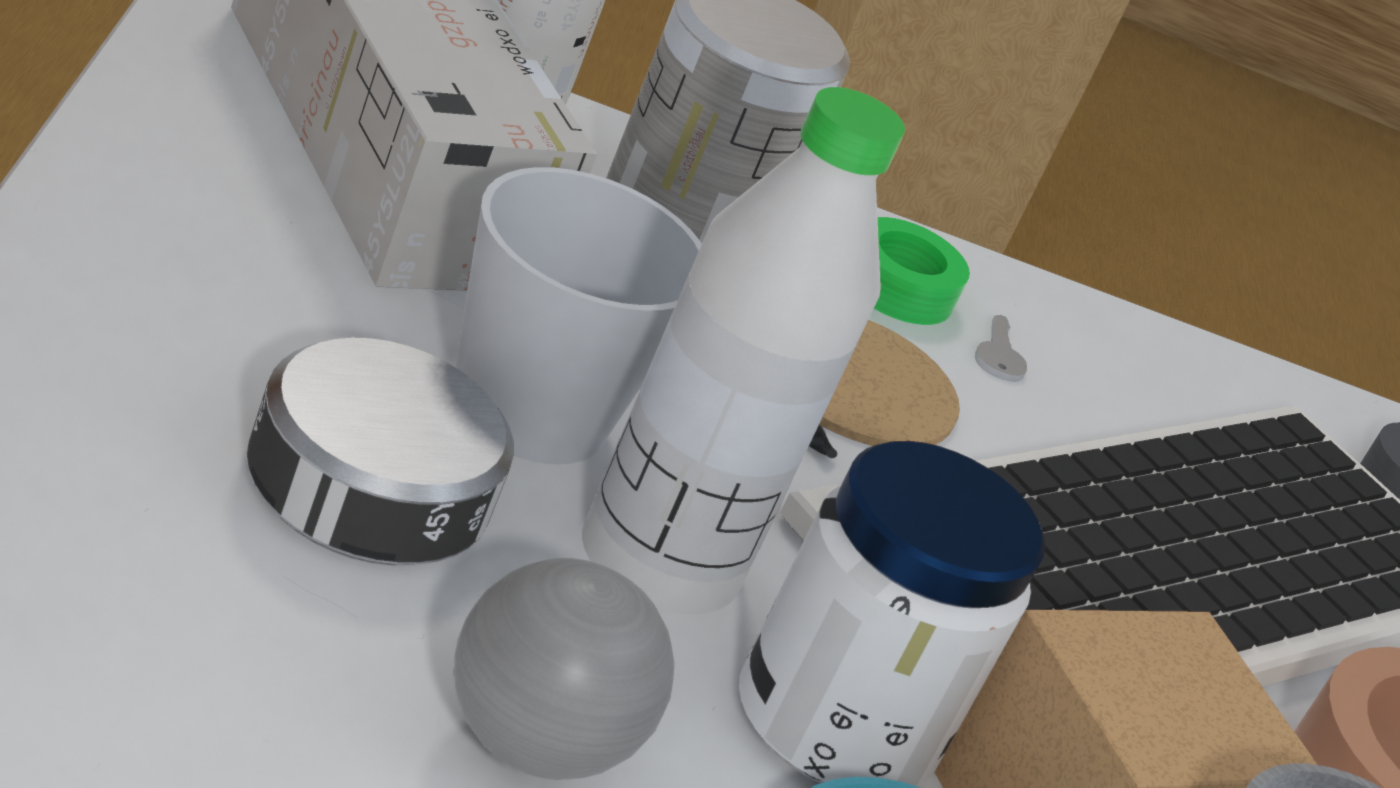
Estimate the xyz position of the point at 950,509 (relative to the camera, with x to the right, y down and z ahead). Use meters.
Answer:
(0.078, 0.036, 0.787)

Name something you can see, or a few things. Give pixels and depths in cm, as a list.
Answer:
- cup [556,331]: 85.9 cm

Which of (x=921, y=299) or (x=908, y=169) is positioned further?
(x=908, y=169)

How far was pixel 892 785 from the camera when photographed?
778 millimetres

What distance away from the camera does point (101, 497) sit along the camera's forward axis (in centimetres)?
80.4

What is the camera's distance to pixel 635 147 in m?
1.013

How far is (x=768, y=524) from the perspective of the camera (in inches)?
33.73

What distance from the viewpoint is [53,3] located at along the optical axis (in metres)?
2.713

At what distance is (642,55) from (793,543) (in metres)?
2.245

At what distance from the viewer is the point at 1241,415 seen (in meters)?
1.084

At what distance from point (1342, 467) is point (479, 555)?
0.415 metres

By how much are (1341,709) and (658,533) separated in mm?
244

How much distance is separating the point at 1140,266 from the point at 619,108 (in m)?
0.682

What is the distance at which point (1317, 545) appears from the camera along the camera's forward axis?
1013 mm

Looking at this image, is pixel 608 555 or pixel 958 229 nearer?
pixel 608 555

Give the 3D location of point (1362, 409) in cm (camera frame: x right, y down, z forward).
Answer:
(30.5, 0.7, 116.0)

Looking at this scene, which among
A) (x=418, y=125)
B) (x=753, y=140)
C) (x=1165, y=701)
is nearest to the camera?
(x=1165, y=701)

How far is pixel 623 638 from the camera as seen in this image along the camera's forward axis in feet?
2.422
